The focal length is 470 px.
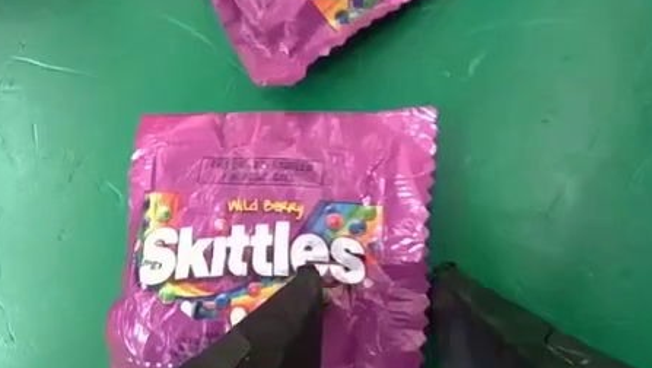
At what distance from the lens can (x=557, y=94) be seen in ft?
0.352

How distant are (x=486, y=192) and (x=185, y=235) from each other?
0.073 m

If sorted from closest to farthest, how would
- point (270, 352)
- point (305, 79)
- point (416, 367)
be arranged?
point (270, 352)
point (416, 367)
point (305, 79)

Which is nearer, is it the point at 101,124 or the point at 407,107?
the point at 407,107

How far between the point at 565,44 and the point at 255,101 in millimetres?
77

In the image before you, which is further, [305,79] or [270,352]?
[305,79]

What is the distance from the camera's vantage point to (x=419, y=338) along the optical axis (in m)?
0.102

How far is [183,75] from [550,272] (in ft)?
0.352

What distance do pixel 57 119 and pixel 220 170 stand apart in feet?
0.199

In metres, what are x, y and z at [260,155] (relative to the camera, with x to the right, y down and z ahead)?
(-0.016, -0.007, 0.119)

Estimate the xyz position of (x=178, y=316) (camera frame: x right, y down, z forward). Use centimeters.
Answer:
(-3.6, 3.2, 11.4)

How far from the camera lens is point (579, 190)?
10.3cm

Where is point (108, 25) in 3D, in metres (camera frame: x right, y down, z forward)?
(-0.065, -0.047, 0.144)

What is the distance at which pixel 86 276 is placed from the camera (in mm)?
131

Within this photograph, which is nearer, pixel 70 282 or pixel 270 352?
pixel 270 352

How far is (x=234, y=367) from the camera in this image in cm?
6.1

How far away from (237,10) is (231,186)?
4.4cm

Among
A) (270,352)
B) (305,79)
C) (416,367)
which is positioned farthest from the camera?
(305,79)

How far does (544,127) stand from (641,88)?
22 millimetres

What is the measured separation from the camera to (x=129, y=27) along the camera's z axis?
0.142m

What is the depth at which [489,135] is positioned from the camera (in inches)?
4.31

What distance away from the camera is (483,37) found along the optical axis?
11.4 centimetres

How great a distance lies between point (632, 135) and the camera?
0.334ft
